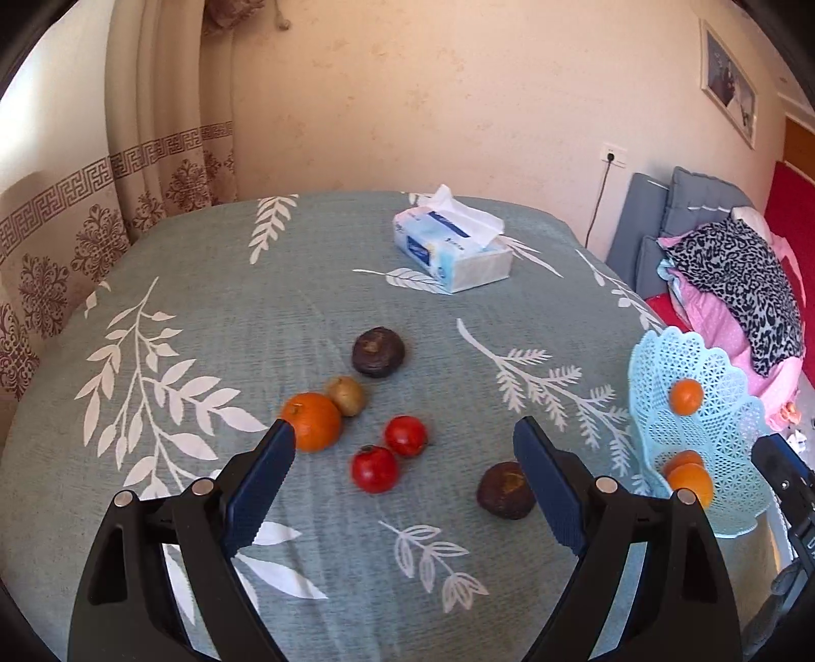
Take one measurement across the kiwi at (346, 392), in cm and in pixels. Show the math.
Physical size ~ 3.0 cm
Opposite edges: (335, 377), (361, 412)
Size in the image = sqrt((361 - 335)**2 + (412 - 377)**2) = 44 px
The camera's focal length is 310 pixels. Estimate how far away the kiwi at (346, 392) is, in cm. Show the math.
Depth = focal length * physical size / size in the image = 310 * 3.0 / 44 = 21.1 cm
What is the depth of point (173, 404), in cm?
19.7
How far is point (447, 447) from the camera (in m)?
0.20
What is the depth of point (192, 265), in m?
0.33
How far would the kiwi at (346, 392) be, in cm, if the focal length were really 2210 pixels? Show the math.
Depth = focal length * physical size / size in the image = 2210 * 3.0 / 44 = 150.7 cm
